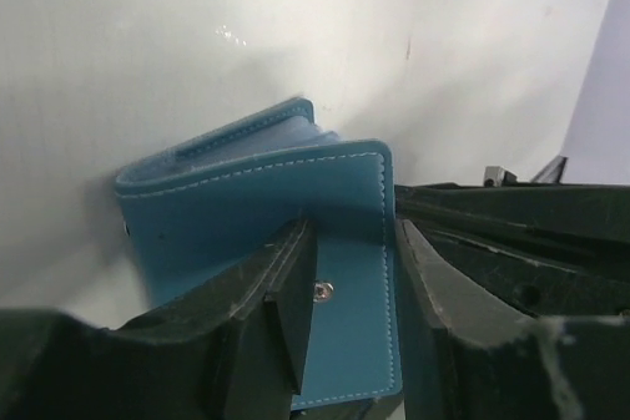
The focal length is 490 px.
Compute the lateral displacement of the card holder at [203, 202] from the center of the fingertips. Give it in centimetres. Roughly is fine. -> About 4 cm to the left.
